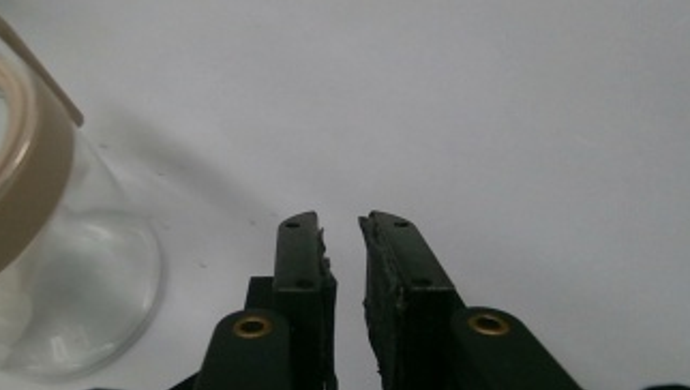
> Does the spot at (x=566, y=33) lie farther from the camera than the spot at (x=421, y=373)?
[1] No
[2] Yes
[2]
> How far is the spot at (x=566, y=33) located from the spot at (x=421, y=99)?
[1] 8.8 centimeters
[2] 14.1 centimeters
[1]
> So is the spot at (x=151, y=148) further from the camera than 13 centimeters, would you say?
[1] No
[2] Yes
[2]
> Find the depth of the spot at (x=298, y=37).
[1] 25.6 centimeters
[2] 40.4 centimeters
[1]
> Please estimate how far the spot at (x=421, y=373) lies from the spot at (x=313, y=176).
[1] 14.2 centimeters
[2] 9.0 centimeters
[1]
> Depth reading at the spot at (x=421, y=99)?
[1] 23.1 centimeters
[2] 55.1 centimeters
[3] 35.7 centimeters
[1]
